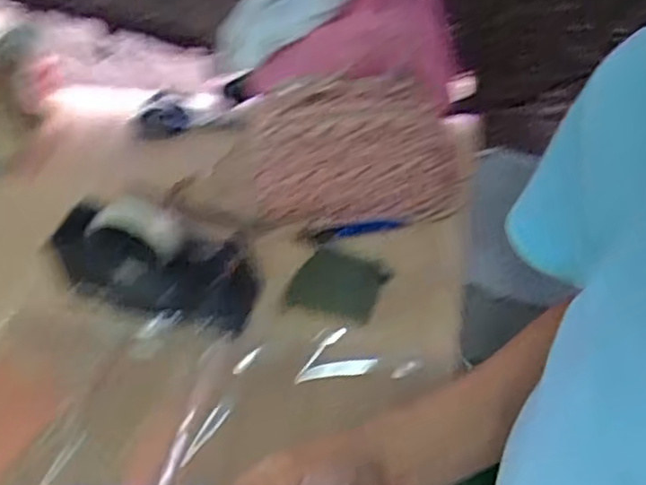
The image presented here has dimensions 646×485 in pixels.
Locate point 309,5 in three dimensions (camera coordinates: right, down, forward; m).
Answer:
(-0.017, -0.283, 0.843)

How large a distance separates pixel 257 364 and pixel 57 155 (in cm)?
46.1

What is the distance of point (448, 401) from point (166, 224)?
40.9 cm

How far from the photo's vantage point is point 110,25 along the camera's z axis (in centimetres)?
105.9

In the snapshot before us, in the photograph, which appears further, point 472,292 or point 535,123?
point 535,123

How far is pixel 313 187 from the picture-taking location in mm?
804

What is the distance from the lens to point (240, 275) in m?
0.738

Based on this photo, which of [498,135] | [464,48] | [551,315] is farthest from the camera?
[498,135]

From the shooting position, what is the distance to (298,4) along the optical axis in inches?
33.48

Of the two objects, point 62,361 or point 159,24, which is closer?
point 62,361

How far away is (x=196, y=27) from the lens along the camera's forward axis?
106.4cm

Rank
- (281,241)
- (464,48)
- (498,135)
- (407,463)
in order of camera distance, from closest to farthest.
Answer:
(407,463) → (281,241) → (464,48) → (498,135)

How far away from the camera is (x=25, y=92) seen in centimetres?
112.8

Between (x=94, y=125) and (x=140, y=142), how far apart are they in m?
0.068

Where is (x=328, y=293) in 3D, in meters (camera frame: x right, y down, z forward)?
(0.007, 0.057, 0.786)

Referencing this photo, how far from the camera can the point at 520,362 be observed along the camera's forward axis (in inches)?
18.18

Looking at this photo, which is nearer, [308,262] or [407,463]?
[407,463]

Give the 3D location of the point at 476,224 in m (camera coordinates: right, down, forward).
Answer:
(0.181, -0.021, 0.830)

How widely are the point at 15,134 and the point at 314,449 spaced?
740mm

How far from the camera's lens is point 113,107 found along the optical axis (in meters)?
1.142

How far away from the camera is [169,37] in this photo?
107.7 centimetres

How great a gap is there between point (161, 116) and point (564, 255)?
2.517 ft

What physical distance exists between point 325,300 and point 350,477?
0.385 metres
